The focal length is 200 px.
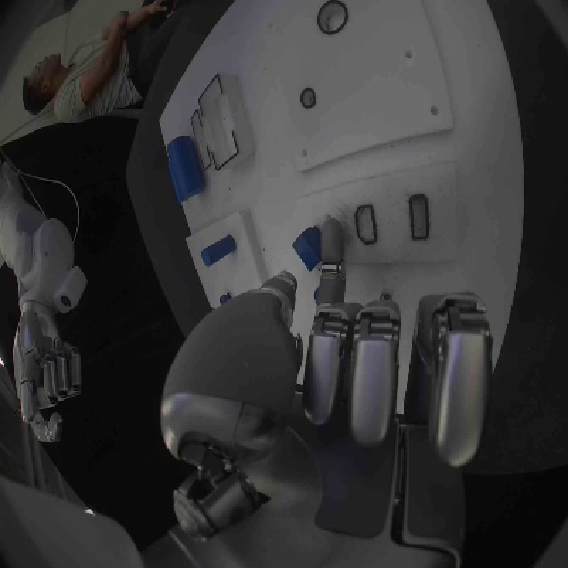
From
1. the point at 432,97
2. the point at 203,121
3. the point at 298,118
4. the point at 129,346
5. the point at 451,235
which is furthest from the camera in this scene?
the point at 129,346

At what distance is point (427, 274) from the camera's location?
117 millimetres

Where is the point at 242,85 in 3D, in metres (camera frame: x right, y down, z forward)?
(-0.041, -0.148, 0.143)

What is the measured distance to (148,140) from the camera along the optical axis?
0.304 meters

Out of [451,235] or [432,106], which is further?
[451,235]

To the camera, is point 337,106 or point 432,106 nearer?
point 432,106

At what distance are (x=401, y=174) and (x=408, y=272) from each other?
59 millimetres

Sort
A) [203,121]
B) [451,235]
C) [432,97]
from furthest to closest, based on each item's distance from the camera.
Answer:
[203,121] → [451,235] → [432,97]

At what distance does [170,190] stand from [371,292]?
1.140ft

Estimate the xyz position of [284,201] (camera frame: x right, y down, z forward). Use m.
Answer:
(-0.001, -0.059, 0.168)

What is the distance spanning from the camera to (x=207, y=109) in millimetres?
154

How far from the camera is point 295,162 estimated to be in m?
0.138

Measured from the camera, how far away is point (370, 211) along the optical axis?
0.393 ft

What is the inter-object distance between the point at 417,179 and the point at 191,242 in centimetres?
27.9

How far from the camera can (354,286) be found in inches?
6.27

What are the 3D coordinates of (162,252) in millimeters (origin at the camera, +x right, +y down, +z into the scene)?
(-306, -62, 430)

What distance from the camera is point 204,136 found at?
6.95 inches

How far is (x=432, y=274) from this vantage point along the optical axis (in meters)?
0.114

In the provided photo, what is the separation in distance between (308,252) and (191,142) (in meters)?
0.189

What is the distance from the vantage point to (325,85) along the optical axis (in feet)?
0.335

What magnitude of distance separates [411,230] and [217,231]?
200 mm

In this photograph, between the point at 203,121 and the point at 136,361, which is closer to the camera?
the point at 203,121

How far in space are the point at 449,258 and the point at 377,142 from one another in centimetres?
7.7
